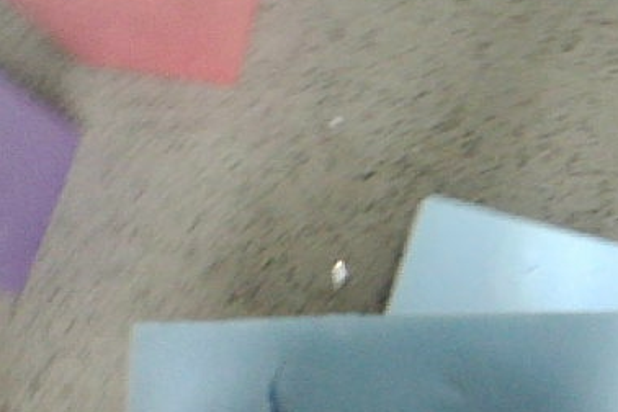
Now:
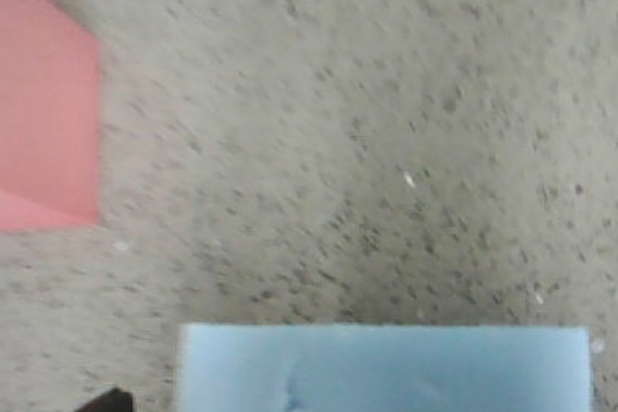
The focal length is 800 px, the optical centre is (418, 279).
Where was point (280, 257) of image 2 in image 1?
[386, 146]
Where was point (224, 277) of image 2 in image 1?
[333, 153]
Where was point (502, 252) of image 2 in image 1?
[586, 179]
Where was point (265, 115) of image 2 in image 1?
[403, 22]
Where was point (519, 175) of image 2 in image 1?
[614, 117]
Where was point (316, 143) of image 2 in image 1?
[442, 54]
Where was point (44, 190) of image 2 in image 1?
[209, 36]
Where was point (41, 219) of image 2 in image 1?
[193, 66]
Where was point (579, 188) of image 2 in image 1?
out of view
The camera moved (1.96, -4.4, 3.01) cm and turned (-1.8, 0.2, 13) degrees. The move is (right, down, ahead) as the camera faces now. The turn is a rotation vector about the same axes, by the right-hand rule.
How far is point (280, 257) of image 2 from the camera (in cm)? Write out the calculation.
Match in image 1: (386, 146)
Lens distortion: small
Corrected for the turn = (386, 146) rotated by (1.8, -0.2, -13) degrees = (351, 131)
Shift in y = 131 − 257 = -126 px
Pixels from centre = 131 − 279 = -148 px
Depth = (focal length × move down − pixels from centre × move ahead) / shift = (800 × (-4.4) − (-148) × 3.01) / (-126) = (-3520 − (-445.48)) / (-126) = -3074.52 / (-126) = 24.4 cm
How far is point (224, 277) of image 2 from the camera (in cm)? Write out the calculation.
Match in image 1: (333, 153)
Lens distortion: small
Corrected for the turn = (333, 153) rotated by (1.8, -0.2, -13) degrees = (301, 150)
Shift in y = 150 − 277 = -127 px
Pixels from centre = 150 − 279 = -129 px
Depth = (focal length × move down − pixels from centre × move ahead) / shift = (800 × (-4.4) − (-129) × 3.01) / (-127) = (-3520 − (-388.29)) / (-127) = -3131.71 / (-127) = 24.7 cm
